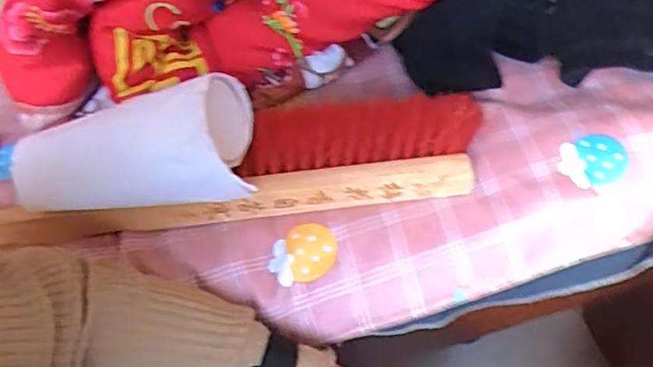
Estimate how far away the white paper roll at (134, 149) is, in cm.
42.1
